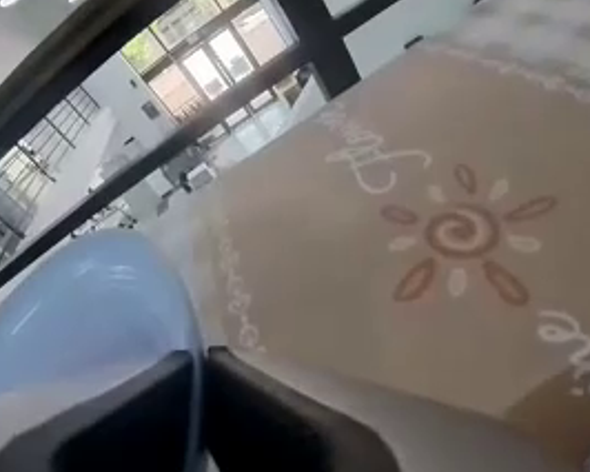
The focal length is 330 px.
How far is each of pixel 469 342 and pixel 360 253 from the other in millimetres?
94

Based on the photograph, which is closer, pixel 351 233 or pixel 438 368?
pixel 438 368

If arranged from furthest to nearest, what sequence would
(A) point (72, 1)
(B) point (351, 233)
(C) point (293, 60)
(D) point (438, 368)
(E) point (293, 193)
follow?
(A) point (72, 1) → (C) point (293, 60) → (E) point (293, 193) → (B) point (351, 233) → (D) point (438, 368)

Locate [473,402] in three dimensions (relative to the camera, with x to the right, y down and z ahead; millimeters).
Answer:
(91, 82, 161)

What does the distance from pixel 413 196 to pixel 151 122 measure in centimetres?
774.4

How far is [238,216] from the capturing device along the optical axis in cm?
33.9

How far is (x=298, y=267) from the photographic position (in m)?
0.266

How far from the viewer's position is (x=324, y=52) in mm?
463

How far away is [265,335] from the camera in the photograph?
239 mm

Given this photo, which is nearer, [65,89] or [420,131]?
[420,131]

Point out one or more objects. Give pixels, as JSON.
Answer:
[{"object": "blue plate", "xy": [67, 313]}]

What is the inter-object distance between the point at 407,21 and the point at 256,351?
253.0cm

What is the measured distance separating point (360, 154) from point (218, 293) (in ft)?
0.589

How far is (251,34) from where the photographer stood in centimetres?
686.8

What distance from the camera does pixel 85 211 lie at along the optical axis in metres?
0.502

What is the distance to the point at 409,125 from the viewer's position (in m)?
0.303

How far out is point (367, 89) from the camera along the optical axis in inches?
14.66

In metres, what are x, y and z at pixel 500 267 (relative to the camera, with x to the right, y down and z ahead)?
(0.121, 0.020, 0.195)
